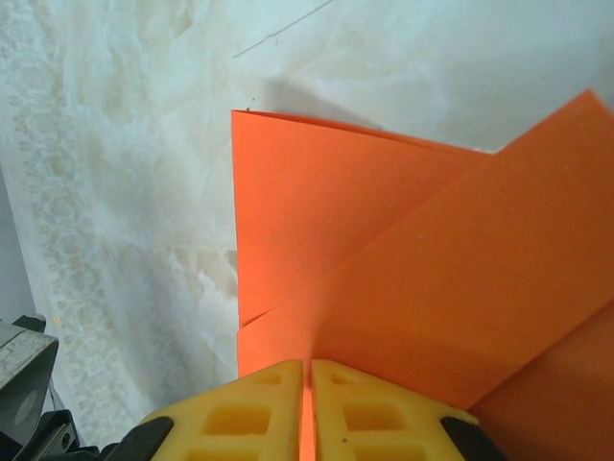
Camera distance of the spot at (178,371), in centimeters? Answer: 16.4 centimetres.
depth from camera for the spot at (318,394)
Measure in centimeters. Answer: 7.3 centimetres.
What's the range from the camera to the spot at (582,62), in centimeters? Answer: 4.6 centimetres.
